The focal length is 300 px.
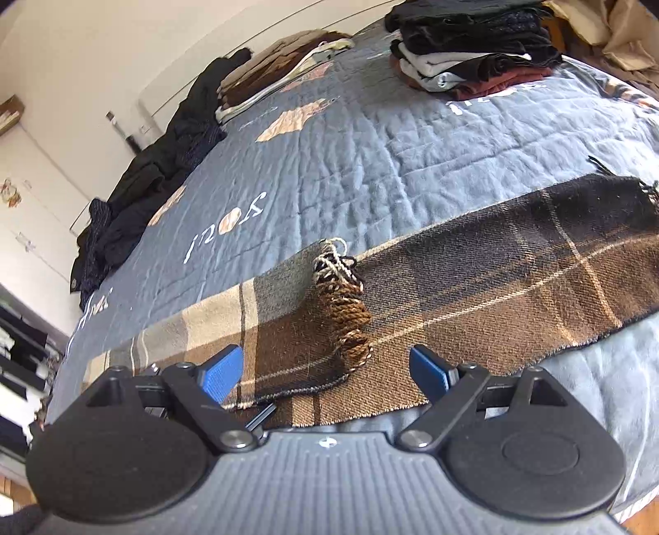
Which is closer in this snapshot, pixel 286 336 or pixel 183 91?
pixel 286 336

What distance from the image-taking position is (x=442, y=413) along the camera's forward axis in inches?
2.61

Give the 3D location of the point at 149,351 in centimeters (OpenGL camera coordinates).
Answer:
(-27.3, -11.6, -41.0)

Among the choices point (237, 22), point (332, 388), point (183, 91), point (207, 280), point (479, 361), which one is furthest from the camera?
point (183, 91)

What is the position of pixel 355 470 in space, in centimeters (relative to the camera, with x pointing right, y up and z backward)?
(0.5, -3.6, -4.8)

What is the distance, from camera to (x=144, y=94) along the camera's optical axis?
150.4cm

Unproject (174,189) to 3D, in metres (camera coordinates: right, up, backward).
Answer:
(-0.557, 0.318, -0.996)

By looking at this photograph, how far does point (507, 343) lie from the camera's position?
0.607 feet

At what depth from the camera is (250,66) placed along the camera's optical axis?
1168mm

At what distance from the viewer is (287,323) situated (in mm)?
312

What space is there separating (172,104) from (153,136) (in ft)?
1.155

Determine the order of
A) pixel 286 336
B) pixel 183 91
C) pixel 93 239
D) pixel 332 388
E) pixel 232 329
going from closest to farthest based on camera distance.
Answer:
pixel 332 388
pixel 286 336
pixel 232 329
pixel 93 239
pixel 183 91

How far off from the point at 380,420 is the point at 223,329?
22.4 centimetres

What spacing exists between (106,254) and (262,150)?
24.34 inches

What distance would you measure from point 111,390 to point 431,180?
1.189 ft

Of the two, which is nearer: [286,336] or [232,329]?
[286,336]

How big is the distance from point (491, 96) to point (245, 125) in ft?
3.032

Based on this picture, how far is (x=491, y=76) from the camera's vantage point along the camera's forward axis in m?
0.374

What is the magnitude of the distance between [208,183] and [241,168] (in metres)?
0.148

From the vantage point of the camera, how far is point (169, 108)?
1597mm

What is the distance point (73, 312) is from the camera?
5.673 feet

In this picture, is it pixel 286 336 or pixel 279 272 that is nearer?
pixel 286 336

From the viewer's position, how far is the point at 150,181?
0.898 m
